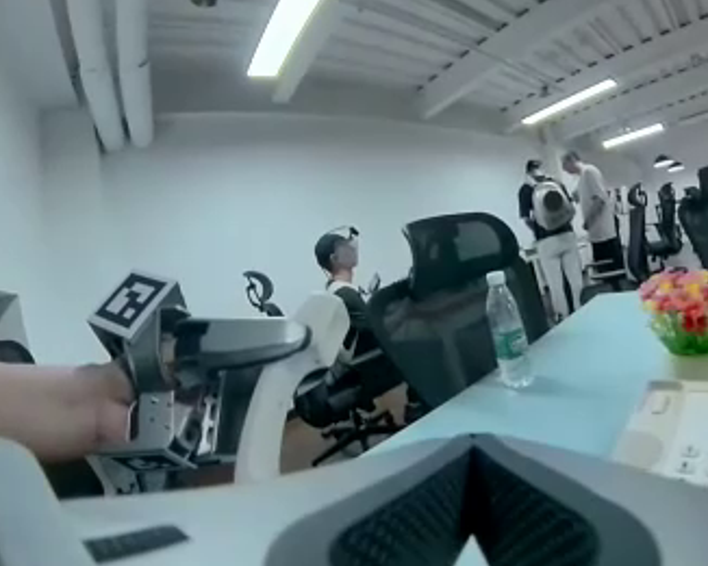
The surface at (500, 139) is less than 30ft from camera, true?
Answer:
yep
The surface at (422, 122) is less than 5.5ft from camera, true?
Answer:
nope
The surface at (628, 57) is less than 5ft from camera, true?
Answer:
nope
